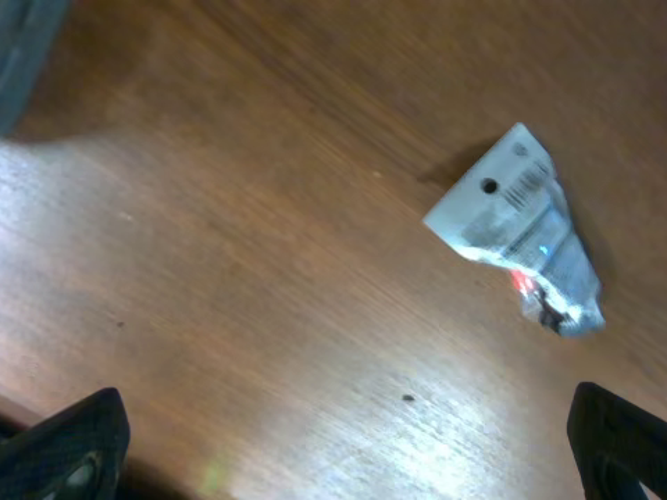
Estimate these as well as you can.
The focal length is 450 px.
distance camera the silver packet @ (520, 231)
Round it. About 24cm
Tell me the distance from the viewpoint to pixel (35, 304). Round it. About 31cm
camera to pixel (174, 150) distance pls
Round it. About 27cm
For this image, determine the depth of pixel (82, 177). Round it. About 28cm
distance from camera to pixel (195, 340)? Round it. About 31cm
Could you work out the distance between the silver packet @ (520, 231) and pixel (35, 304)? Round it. About 31cm
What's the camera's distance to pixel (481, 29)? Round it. About 24cm
